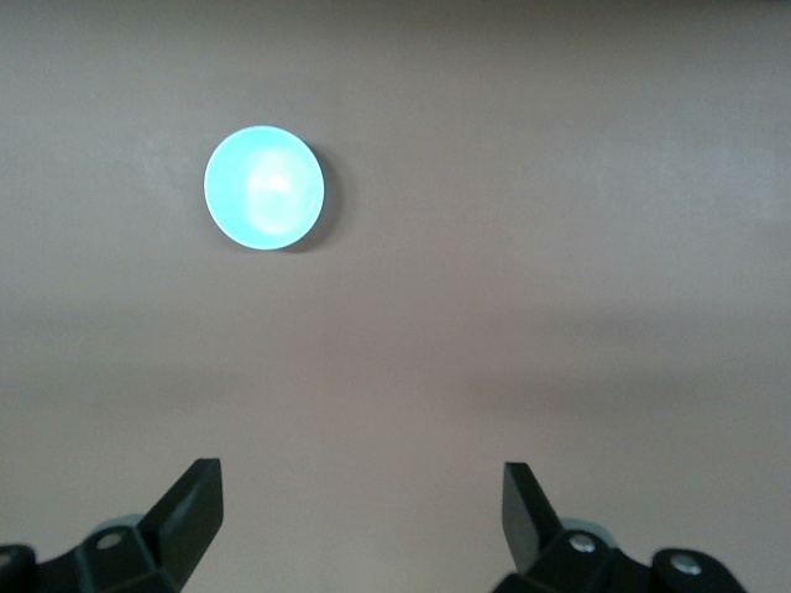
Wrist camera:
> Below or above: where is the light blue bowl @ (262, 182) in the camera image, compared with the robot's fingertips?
Above.
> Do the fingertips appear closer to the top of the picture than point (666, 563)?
Yes.
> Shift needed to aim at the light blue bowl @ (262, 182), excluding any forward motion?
Left: 13 cm; up: 14 cm.
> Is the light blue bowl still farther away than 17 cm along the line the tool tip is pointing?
Yes.
